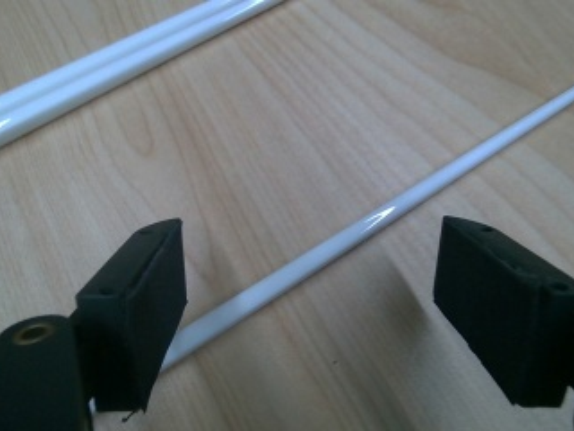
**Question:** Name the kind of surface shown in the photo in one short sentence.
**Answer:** It is a light-coloured surface with a wood-grain pattern.

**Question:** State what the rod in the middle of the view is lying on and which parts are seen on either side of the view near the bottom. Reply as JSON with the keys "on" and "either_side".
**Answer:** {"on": "light wood-grain surface", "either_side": "black gripper fingers"}

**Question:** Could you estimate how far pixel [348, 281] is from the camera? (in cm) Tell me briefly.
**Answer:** The range from the camera to pixel [348, 281] is 11.4 centimeters.

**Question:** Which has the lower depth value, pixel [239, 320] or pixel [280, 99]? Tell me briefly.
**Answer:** Comparing pixel [239, 320] with pixel [280, 99], the nearer to the camera is pixel [239, 320].

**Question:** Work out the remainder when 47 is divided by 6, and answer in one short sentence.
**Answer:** The remainder is 5.

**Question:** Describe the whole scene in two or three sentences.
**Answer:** Thin, glossy white rods lie diagonally on a light wood-grain surface. One runs through the middle of the view, and more white rod lies side by side at the upper left. Two black gripper fingers come in from the lower left and the right, on either side of the view.

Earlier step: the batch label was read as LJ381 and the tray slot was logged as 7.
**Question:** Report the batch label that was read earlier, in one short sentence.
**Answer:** The batch label was read as LJ381.

